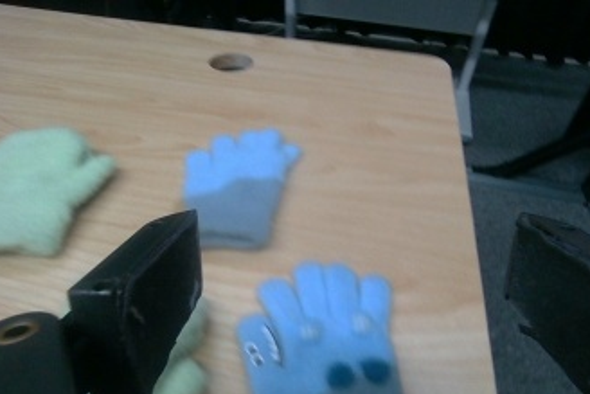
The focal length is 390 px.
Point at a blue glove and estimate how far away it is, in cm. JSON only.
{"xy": [240, 184], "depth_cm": 28.0}
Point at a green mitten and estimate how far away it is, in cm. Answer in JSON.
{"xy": [29, 189], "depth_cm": 25.7}
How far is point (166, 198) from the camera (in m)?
0.285
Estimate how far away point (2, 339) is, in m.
0.057
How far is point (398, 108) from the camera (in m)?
0.389
